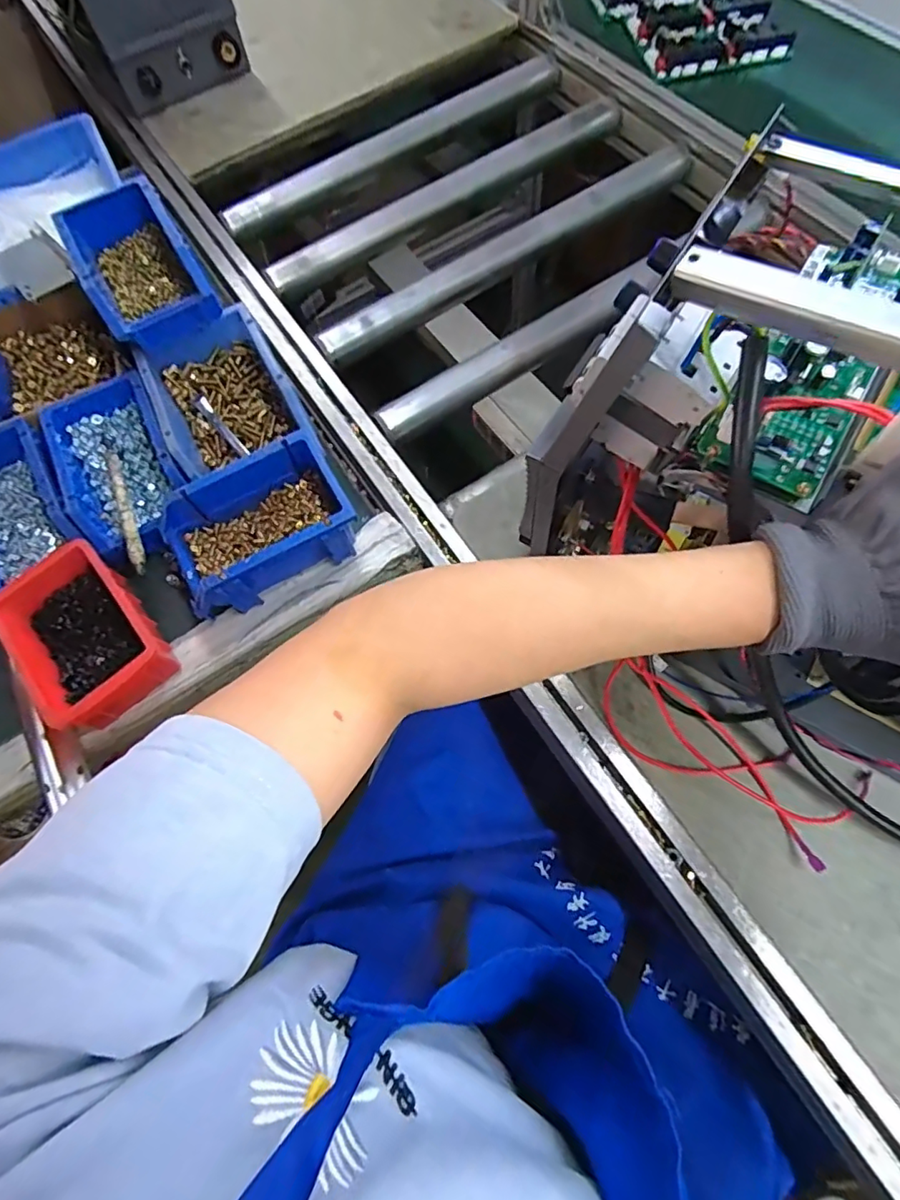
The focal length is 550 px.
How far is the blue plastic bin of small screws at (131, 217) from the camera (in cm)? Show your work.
Edge pixels: (98, 196), (175, 340)
Physical size: about 16.1 cm
Apparent size = sqrt((175 - 98)^2 + (340 - 196)^2) = 163 px
Depth = focal length * physical size / apparent size = 550 * 16.1 / 163 = 54.3 cm
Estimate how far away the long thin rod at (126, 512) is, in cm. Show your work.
Edge pixels: (109, 451), (141, 574)
Physical size: about 11.8 cm
Apparent size = sqrt((141 - 109)^2 + (574 - 451)^2) = 127 px
Depth = focal length * physical size / apparent size = 550 * 11.8 / 127 = 51.1 cm
